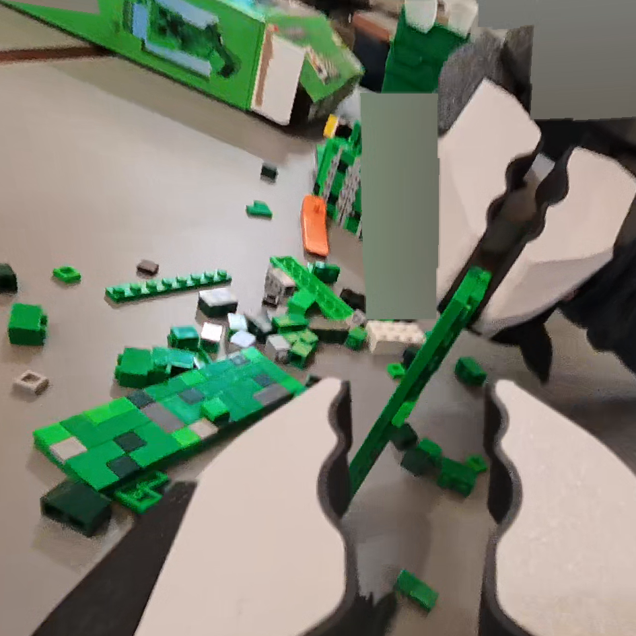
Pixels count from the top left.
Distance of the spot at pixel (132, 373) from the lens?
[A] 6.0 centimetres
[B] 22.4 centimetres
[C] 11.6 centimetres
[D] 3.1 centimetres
B
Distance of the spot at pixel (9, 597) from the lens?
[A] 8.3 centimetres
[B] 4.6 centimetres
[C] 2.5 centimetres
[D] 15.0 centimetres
D
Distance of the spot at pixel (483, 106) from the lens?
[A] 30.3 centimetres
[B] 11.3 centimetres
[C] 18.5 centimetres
C
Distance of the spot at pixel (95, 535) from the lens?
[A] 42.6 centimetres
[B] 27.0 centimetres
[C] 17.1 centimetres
C
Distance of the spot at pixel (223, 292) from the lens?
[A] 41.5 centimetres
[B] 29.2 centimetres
B
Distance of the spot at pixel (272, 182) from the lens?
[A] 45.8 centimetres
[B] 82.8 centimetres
A
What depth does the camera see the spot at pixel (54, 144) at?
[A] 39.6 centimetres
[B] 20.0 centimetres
A
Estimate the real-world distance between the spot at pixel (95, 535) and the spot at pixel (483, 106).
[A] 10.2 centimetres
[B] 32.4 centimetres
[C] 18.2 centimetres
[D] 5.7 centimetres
C
